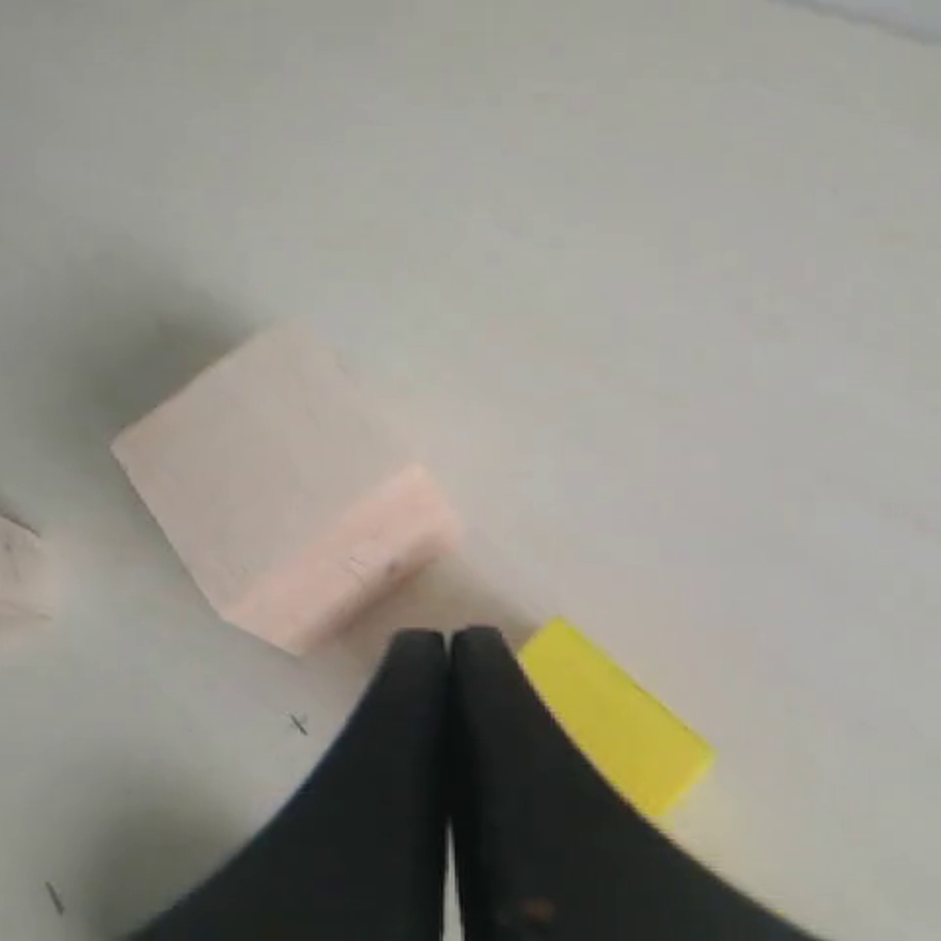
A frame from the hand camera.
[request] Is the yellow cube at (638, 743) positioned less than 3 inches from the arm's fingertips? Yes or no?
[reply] No.
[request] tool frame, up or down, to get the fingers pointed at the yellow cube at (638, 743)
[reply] Down.
